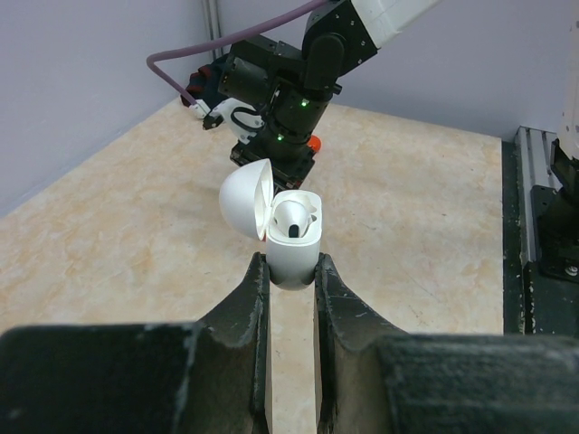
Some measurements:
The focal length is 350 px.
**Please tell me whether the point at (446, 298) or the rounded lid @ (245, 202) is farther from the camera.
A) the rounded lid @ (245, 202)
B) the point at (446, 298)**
B

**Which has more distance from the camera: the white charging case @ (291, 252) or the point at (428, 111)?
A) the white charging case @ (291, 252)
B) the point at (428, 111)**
B

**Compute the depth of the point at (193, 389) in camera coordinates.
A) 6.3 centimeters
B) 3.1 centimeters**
B

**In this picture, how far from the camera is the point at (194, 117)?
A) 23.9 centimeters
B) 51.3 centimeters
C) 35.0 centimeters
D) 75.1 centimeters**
D

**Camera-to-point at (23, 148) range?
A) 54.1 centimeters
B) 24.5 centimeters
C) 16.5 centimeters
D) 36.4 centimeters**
A

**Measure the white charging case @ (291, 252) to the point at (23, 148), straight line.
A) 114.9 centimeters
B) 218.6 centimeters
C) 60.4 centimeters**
C

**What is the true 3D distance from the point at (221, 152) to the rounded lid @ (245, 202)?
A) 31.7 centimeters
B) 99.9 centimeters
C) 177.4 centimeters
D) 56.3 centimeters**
D

